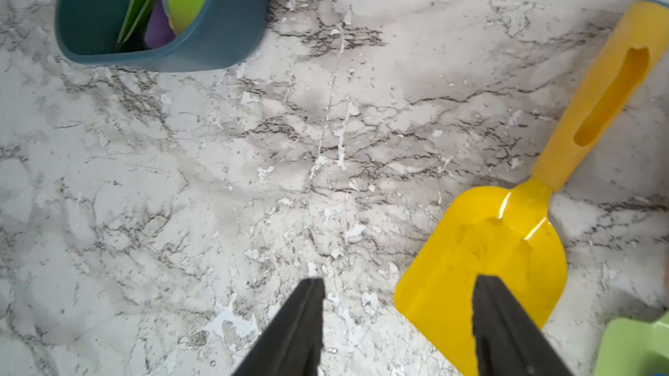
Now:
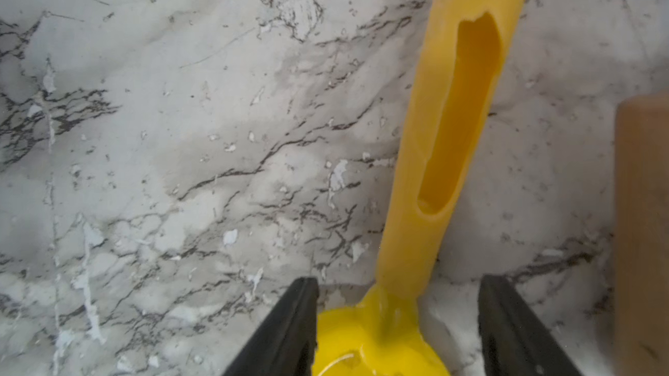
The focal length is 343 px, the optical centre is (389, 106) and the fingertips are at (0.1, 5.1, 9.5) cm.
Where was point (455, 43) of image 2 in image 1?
[623, 57]
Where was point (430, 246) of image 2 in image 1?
[572, 164]
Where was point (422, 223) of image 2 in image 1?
[573, 149]
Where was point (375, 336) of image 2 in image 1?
[517, 210]
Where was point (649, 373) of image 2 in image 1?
out of view
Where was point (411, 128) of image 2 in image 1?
[582, 96]
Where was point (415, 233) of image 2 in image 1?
[566, 154]
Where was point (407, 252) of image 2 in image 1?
[558, 162]
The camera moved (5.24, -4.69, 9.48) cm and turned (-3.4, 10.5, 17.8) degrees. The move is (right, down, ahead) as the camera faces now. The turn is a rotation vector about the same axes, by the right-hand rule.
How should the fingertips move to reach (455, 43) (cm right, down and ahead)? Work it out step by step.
Match in image 1: (623, 57)
Lens distortion: small
Without the rotation = (623, 57) rotated by (3.4, -10.5, -17.8) degrees = (518, -13)
Disparity in x = 518 − 455 = 63 px
Pixels from centre = 518 − 389 = 129 px
Depth = (focal length × move right − pixels from centre × move ahead) ÷ disparity = (343 × 5.24 − 129 × 9.48) ÷ 63 = (1797.32 − 1222.92) ÷ 63 = 574.4 ÷ 63 = 9.1 cm
Right of the camera = (x − centre x) × depth ÷ focal length = (455 − 389) × 9.1 ÷ 343 = 1.8 cm
Down from the camera = (y − centre y) × depth ÷ focal length = (43 − 106) × 9.1 ÷ 343 = -1.7 cm
From the fingertips = (right, down, depth) − fingertips = (1.8, -1.7, 9.1) − (0.1, 5.1, 9.5) = (1.7, -6.8, -0.4) cm
Would the fingertips close on that exact spot? no
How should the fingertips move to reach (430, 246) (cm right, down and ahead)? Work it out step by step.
Match in image 1: (572, 164)
Lens distortion: small
Without the rotation = (572, 164) rotated by (3.4, -10.5, -17.8) degrees = (503, 95)
Disparity in y = 95 − 246 = -151 px
Pixels from centre = 95 − 106 = -11 px
Depth = (focal length × move down − pixels from centre × move ahead) ÷ disparity = (343 × (-4.69) − (-11) × 9.48) ÷ (-151) = (-1608.67 − (-104.28)) ÷ (-151) = -1504.39 ÷ (-151) = 10.0 cm
Right of the camera ≈ 1.2 cm
Down from the camera ≈ 3.8 cm
From the fingertips = (right, down, depth) − fingertips = (1.2, 3.8, 10.0) − (0.1, 5.1, 9.5) = (1.1, -1.3, 0.5) cm
Would the fingertips close on that exact spot? maybe
